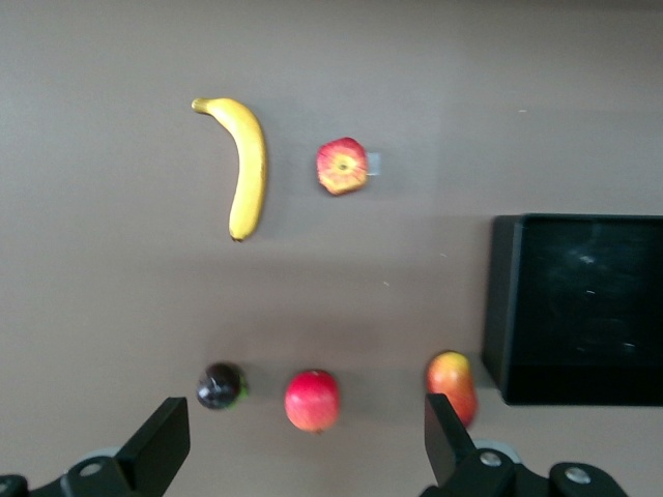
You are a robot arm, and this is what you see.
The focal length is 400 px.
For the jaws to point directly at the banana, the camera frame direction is up.
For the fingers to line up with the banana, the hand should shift 11.9 centimetres to the left.
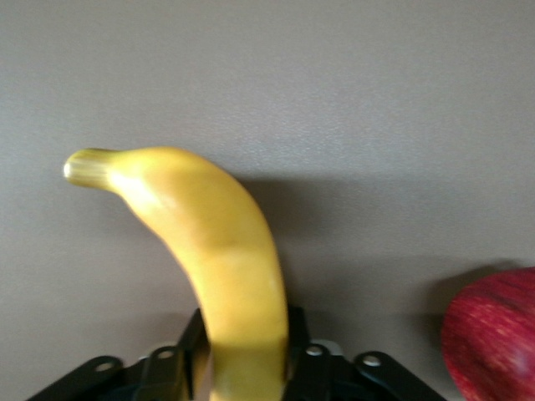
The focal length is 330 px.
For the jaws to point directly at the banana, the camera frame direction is up.
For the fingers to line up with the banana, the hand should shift 1.6 centimetres to the left.
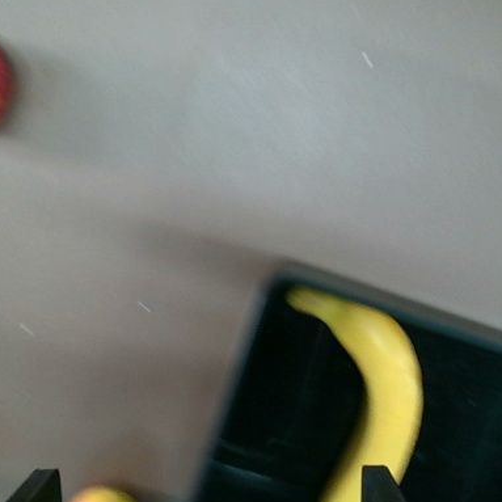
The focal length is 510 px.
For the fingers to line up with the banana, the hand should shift 10.0 centimetres to the right.
